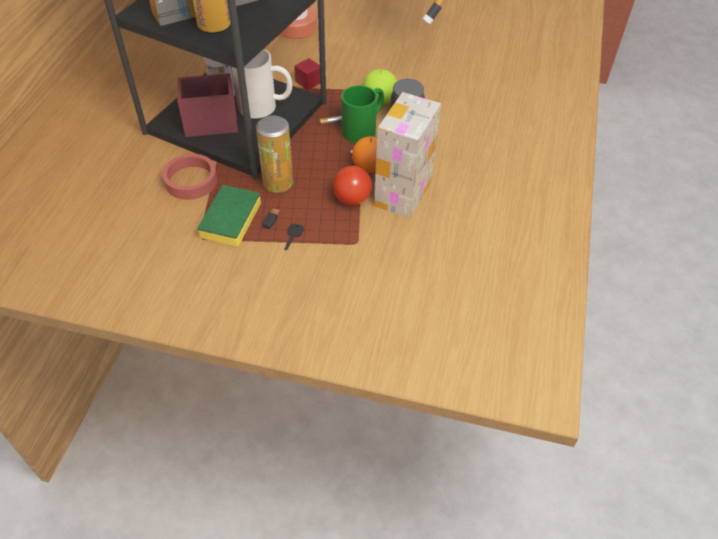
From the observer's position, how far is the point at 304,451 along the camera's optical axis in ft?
5.779

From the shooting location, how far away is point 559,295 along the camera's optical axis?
3.634ft

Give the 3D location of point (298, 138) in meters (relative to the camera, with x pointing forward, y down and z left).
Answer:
(1.333, -0.248, 0.114)

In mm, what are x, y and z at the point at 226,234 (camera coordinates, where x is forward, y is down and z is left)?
(1143, -56, 214)

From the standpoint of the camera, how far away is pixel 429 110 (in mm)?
1116

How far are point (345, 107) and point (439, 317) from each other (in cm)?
43.9

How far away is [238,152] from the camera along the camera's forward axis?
128.3cm

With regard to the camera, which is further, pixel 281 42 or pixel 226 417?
pixel 226 417

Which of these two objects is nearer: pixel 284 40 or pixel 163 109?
pixel 163 109

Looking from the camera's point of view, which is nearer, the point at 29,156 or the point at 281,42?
the point at 29,156

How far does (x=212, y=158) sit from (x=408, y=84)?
0.383 metres

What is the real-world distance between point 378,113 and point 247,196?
346 mm

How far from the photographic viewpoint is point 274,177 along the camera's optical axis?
120.6 cm

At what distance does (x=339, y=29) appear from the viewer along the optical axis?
1568mm

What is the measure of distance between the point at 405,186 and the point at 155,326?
0.453 metres

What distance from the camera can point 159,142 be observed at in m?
1.321

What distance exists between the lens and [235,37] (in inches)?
40.89
